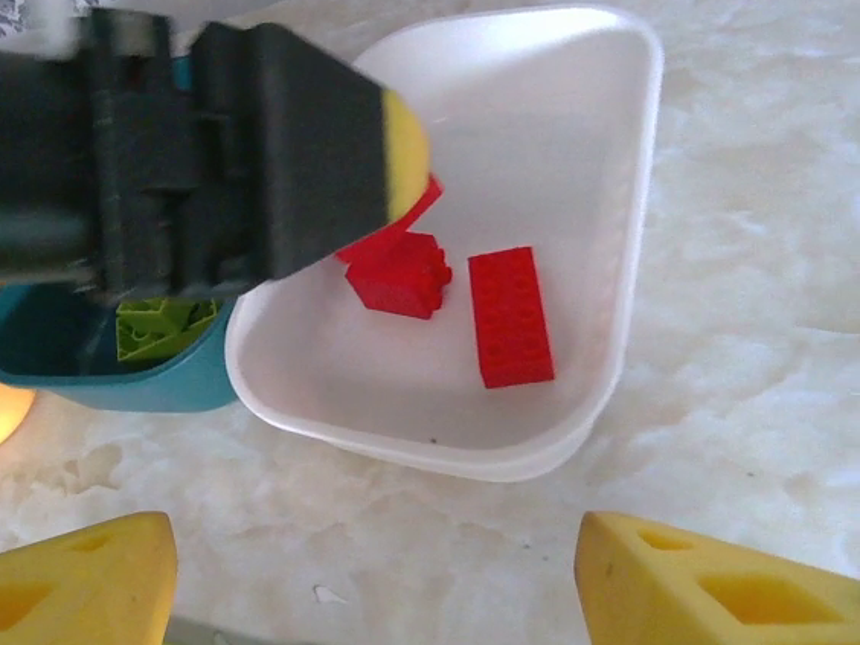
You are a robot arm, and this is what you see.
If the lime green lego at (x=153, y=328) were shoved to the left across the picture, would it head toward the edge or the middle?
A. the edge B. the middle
A
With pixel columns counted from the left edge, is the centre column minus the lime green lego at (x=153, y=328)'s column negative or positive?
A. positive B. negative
A
